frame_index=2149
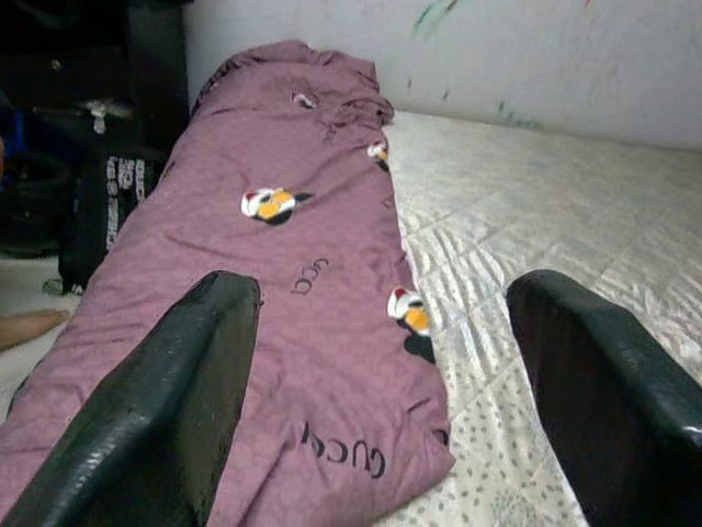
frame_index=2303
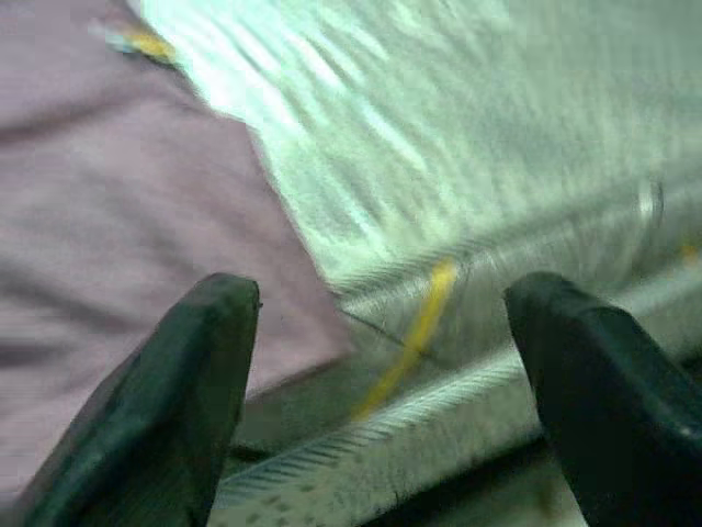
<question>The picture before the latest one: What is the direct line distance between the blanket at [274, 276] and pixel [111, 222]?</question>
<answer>About 65.8 centimeters.</answer>
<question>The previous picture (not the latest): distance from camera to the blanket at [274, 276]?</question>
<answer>About 62.5 centimeters.</answer>
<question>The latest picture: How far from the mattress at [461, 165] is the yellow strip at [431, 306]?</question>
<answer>About 11.4 centimeters.</answer>
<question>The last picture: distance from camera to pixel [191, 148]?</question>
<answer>About 21.9 centimeters.</answer>
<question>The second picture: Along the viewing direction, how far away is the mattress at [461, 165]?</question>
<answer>About 28.2 centimeters.</answer>
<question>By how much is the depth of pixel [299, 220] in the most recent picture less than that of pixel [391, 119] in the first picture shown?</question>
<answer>99.5 centimeters.</answer>
